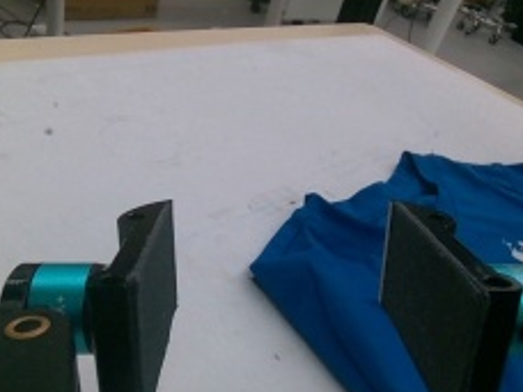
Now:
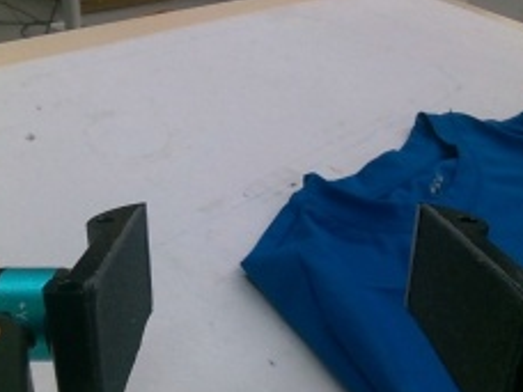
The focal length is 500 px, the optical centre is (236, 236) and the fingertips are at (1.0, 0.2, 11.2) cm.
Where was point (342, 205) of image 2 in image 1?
[339, 224]
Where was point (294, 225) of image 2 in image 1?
[296, 237]
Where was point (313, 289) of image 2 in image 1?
[318, 294]
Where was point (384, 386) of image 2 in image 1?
[377, 381]
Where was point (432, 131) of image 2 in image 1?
[415, 169]
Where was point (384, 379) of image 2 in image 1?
[378, 375]
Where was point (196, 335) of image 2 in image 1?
[209, 327]
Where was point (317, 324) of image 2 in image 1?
[320, 324]
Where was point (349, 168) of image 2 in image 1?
[342, 193]
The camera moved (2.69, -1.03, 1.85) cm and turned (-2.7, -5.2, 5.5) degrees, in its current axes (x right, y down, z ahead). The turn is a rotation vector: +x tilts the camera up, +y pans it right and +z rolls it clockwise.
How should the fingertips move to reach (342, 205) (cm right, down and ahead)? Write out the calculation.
In image 1: (339, 224)
Lens distortion: small
Corrected for the turn = (339, 224) rotated by (2.7, 5.2, -5.5) degrees = (385, 188)
Parallax in x = 385 − 342 = 43 px
Pixels from centre = 385 − 236 = 149 px
Depth = (focal length × move right − pixels from centre × move ahead) / parallax = (500 × 2.69 − 149 × 1.85) / 43 = (1345 − 275.65) / 43 = 1069.35 / 43 = 24.9 cm
Right of the camera = (x − centre x) × depth / focal length = (342 − 236) × 24.9 / 500 = 5.3 cm
Down from the camera = (y − centre y) × depth / focal length = (205 − 236) × 24.9 / 500 = -1.5 cm
From the fingertips = (right, down, depth) − fingertips = (5.3, -1.5, 24.9) − (1.0, 0.2, 11.2) = (4.3, -1.7, 13.7) cm
Would the fingertips close on that exact spot? no
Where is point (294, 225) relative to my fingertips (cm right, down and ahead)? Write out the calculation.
In image 1: (296, 237)
Lens distortion: small
Corrected for the turn = (296, 237) rotated by (2.7, 5.2, -5.5) degrees = (341, 205)
Parallax in x = 341 − 294 = 47 px
Pixels from centre = 341 − 236 = 105 px
Depth = (focal length × move right − pixels from centre × move ahead) / parallax = (500 × 2.69 − 105 × 1.85) / 47 = (1345 − 194.25) / 47 = 1150.75 / 47 = 24.5 cm
Right of the camera = (x − centre x) × depth / focal length = (294 − 236) × 24.5 / 500 = 2.8 cm
Down from the camera = (y − centre y) × depth / focal length = (225 − 236) × 24.5 / 500 = -0.5 cm
From the fingertips = (right, down, depth) − fingertips = (2.8, -0.5, 24.5) − (1.0, 0.2, 11.2) = (1.8, -0.7, 13.3) cm
Would the fingertips close on that exact spot? no
